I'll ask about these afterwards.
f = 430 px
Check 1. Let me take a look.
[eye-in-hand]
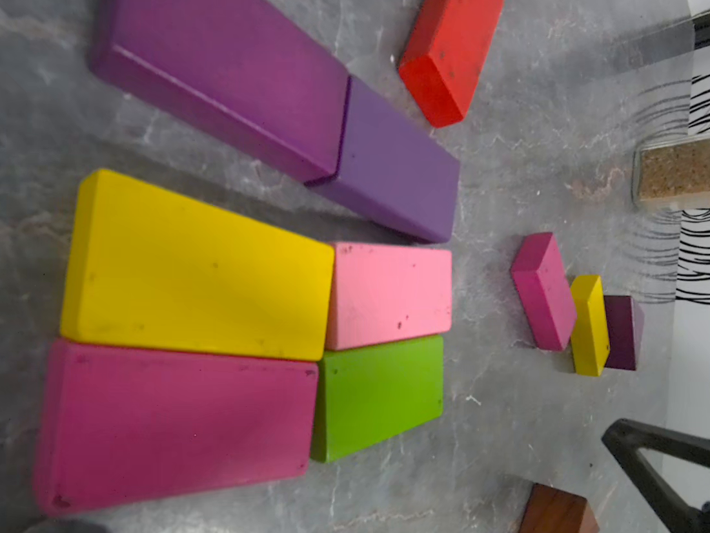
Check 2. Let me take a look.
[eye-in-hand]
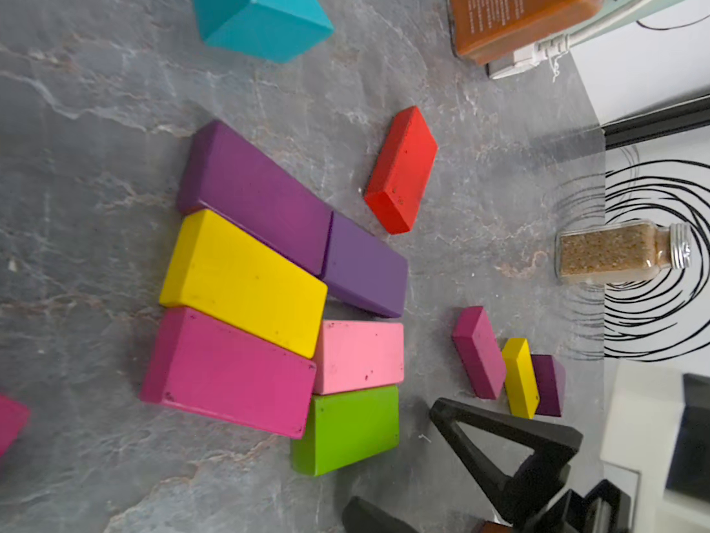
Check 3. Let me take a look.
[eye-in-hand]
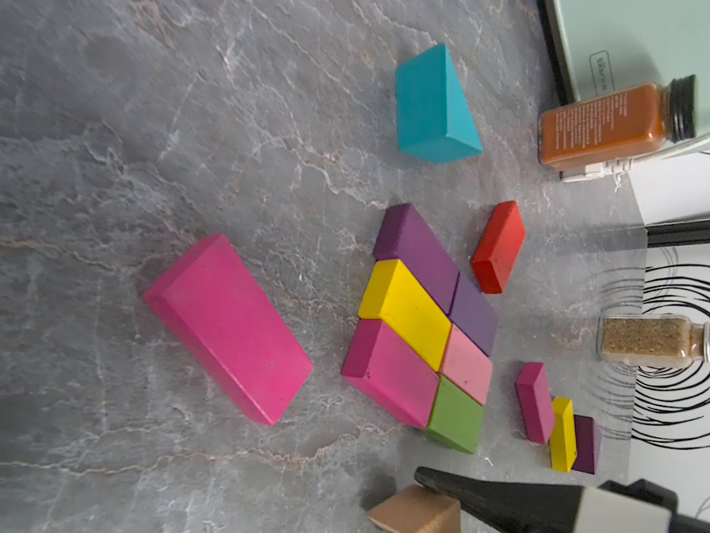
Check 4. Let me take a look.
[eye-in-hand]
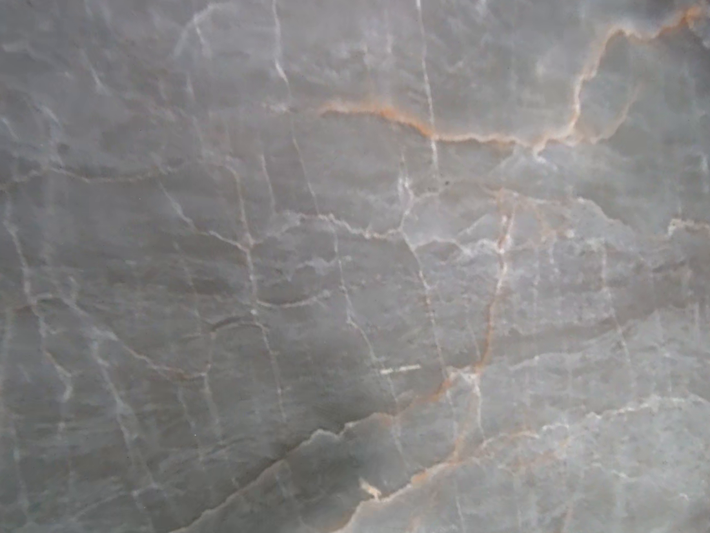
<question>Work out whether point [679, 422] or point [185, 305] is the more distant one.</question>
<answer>Point [679, 422].</answer>
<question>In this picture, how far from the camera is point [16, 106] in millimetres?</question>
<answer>89 mm.</answer>
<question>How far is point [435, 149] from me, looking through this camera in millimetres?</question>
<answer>124 mm.</answer>
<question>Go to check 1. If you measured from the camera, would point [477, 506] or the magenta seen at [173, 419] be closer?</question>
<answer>The magenta seen at [173, 419].</answer>
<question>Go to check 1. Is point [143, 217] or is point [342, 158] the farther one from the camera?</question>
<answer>Point [342, 158].</answer>
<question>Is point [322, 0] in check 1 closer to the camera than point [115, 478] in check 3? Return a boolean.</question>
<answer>False</answer>
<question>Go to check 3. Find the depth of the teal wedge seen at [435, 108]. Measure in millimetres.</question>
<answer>227 mm.</answer>
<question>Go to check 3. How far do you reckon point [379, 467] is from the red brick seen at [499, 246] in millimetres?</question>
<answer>164 mm.</answer>
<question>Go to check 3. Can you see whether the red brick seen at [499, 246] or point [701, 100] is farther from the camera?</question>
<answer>Point [701, 100].</answer>
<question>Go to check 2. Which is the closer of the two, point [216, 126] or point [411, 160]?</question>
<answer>Point [216, 126].</answer>
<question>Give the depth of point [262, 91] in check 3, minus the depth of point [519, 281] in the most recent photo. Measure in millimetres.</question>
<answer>44 mm.</answer>
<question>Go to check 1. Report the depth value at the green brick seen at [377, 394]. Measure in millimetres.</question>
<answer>132 mm.</answer>
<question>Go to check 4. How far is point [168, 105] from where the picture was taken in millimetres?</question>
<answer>100 mm.</answer>
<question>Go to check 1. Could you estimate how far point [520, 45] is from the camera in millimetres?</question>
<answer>244 mm.</answer>
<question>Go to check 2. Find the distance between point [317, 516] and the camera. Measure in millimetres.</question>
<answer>181 mm.</answer>
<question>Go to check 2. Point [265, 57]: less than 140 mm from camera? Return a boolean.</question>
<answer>False</answer>
